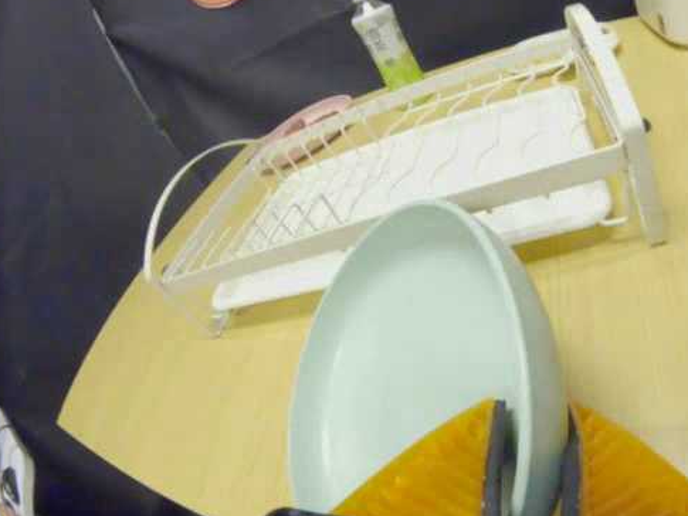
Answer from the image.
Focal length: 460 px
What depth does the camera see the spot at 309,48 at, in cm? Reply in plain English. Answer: I'd estimate 92.0 centimeters.
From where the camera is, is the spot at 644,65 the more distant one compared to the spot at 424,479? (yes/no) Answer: Yes
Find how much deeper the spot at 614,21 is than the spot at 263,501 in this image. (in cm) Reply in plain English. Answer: About 33.6 centimeters further away.
